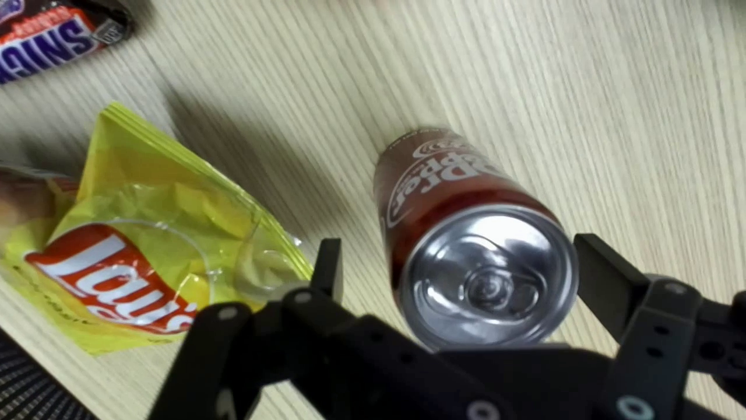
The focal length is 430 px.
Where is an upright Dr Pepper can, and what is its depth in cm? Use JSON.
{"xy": [475, 233], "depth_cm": 12.2}
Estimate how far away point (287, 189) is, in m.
0.218
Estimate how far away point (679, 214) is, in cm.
23.8
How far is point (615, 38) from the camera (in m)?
0.202
